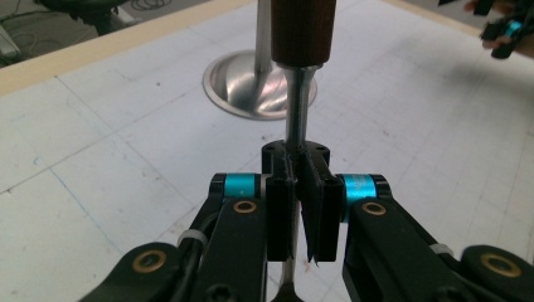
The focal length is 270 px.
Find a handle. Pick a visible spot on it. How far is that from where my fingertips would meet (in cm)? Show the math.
Where the fingertips would meet: at (290, 169), depth ≈ 11.4 cm
Handle: at (302, 16), depth ≈ 8.1 cm
Ahead = object depth − fingertip depth = 8.1 − 11.4 = -3.3 cm
Right of the fingertips ≈ 0.1 cm
Down from the fingertips ≈ -4.7 cm
Total distance = √(ahead² + right² + down²) = √((-3.3)² + 0.1² + (-4.7)²) = 5.7 cm
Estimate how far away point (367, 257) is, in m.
0.06
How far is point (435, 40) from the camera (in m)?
0.49
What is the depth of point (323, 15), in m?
0.08
